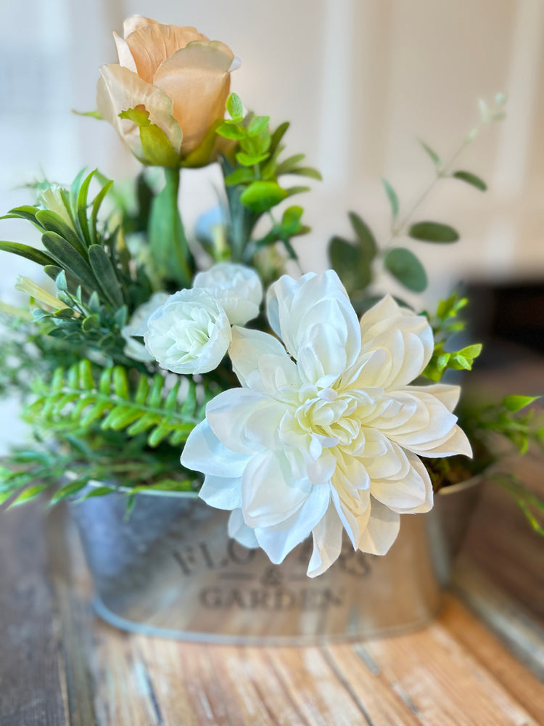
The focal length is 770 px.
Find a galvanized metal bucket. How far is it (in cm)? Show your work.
Pixel: (243, 581)
Edges: (86, 558), (437, 593)
Size in pixels = sqrt((437 - 86)**2 + (593 - 558)**2) = 353 px
Real size ~ 21.9 cm
Depth = focal length * real size / size in pixels = 770 * 21.9 / 353 = 47.8 cm
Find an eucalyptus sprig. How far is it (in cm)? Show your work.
Pixel: (389, 253)
Edges: (349, 292), (504, 96)
Size in pixels = sqrt((504 - 349)**2 + (292 - 96)**2) = 250 px
Real size ~ 15.4 cm
Depth = focal length * real size / size in pixels = 770 * 15.4 / 250 = 47.4 cm
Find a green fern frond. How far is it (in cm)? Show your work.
Pixel: (116, 404)
Edges: (36, 397), (203, 412)
Size in pixels = sqrt((203 - 36)**2 + (412 - 397)**2) = 168 px
Real size ~ 9.2 cm
Depth = focal length * real size / size in pixels = 770 * 9.2 / 168 = 42.2 cm
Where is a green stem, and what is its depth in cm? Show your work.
Pixel: (169, 234)
Edges: (165, 168), (176, 282)
Size in pixels = sqrt((176 - 165)**2 + (282 - 168)**2) = 115 px
Real size ~ 6.7 cm
Depth = focal length * real size / size in pixels = 770 * 6.7 / 115 = 44.9 cm
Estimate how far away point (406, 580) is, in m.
0.48
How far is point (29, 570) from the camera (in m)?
0.56
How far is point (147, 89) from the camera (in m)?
0.37
